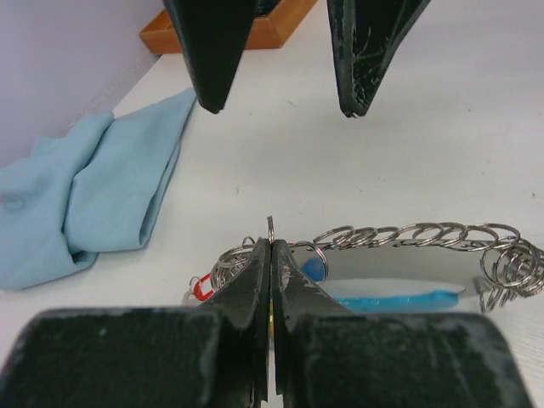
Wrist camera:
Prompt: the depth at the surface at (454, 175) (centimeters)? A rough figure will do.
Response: Maybe 28 centimeters.

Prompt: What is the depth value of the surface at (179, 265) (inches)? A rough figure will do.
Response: Roughly 13 inches from the viewpoint.

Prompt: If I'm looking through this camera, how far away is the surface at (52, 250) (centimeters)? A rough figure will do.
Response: The camera is 37 centimeters from the surface at (52, 250).

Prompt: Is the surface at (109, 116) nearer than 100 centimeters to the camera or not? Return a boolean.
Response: true

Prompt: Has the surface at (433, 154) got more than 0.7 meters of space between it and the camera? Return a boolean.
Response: false

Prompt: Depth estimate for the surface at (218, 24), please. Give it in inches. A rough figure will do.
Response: Roughly 7 inches from the viewpoint.

